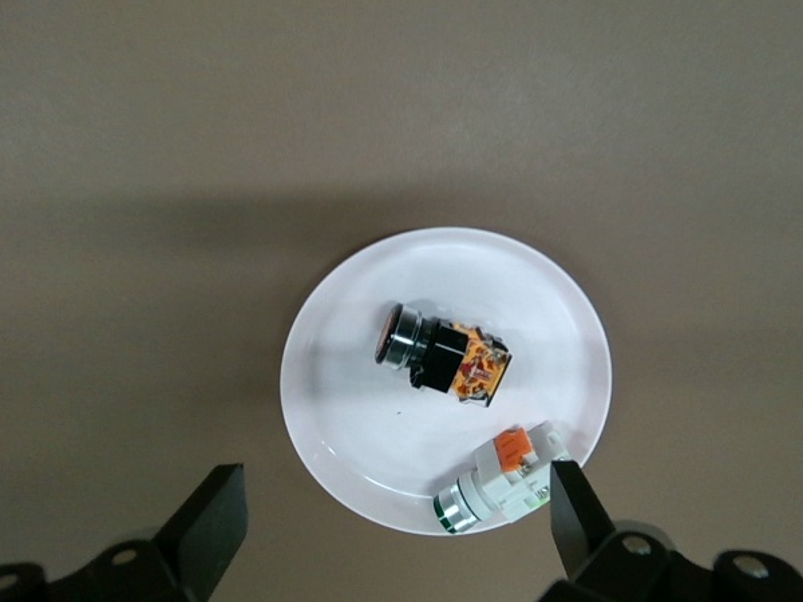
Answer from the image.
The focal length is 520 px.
**What forward distance along the gripper's axis separates the fingertips from the white plate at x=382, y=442? Use inches. Leave out the unit.**
6

**Is the pointing axis of your fingers within 1 inch of the white plate?**
No.

